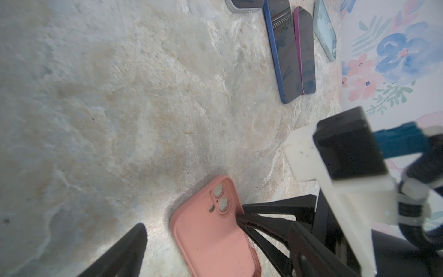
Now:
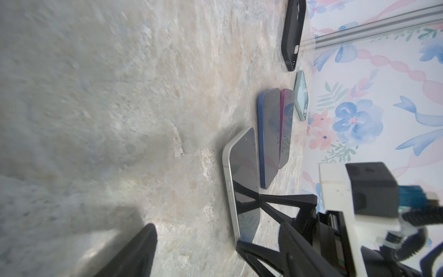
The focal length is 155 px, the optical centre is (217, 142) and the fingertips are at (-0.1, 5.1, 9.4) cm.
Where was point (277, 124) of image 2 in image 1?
[291, 39]
